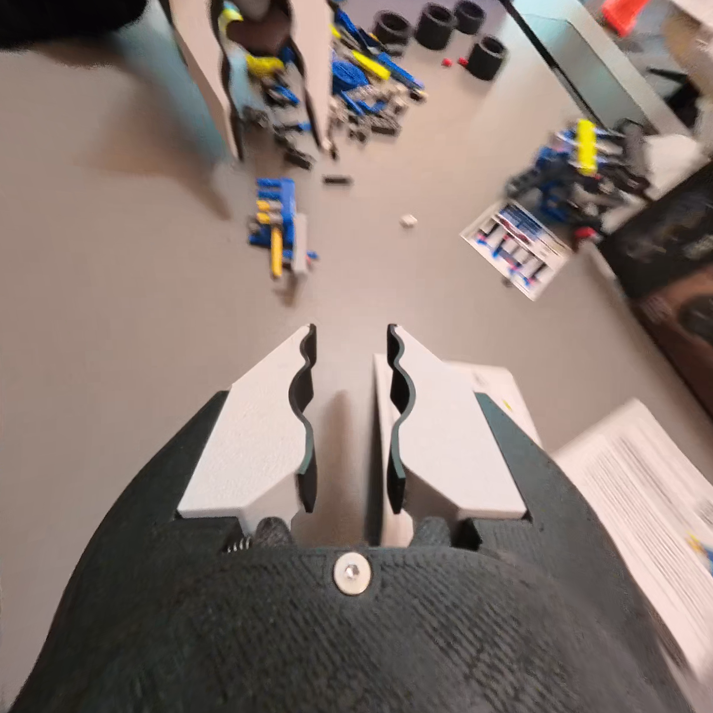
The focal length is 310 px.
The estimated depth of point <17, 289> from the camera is 177 mm.
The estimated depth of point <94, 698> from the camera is 38 mm.
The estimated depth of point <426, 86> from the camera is 335 mm.
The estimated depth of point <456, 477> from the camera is 69 mm.
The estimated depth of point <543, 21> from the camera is 451 mm.
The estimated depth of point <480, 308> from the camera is 249 mm.
